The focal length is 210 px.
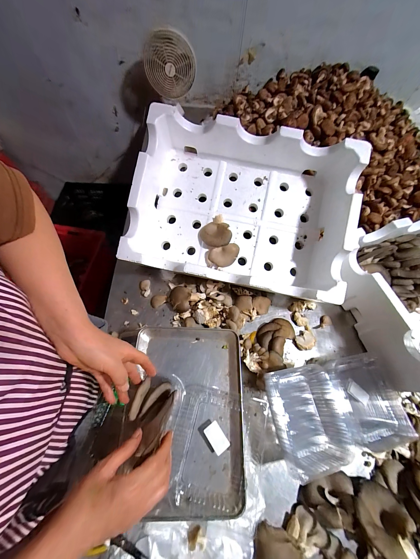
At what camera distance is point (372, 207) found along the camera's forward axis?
74.1 centimetres

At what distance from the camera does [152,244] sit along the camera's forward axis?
26.13 inches

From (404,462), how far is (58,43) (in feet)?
6.243

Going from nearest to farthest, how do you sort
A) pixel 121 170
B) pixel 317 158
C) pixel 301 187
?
pixel 317 158
pixel 301 187
pixel 121 170

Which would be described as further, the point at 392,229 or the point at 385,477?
the point at 392,229

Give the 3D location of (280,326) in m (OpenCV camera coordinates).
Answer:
(0.200, 0.134, 0.589)

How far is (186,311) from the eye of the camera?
614 mm

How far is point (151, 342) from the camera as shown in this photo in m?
0.488

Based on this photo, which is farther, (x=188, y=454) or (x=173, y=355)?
(x=173, y=355)

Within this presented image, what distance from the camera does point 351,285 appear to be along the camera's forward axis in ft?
1.908

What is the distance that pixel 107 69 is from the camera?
954 mm

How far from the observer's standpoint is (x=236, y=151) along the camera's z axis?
0.628m

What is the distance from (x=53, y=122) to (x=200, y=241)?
1255 millimetres

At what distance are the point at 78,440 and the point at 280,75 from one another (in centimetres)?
142.2

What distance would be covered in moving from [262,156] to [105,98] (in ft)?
3.096

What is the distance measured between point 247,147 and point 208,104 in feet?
2.323

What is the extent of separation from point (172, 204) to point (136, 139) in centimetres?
80.4

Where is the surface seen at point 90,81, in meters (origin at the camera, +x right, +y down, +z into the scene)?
(-0.571, -0.945, 0.995)

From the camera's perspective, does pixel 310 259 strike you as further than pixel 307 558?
Yes

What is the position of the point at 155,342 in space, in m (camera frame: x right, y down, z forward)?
(-0.128, 0.148, 0.488)

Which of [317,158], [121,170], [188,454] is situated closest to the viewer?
[188,454]

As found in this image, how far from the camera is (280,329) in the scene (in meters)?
0.582

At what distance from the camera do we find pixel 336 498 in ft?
1.402
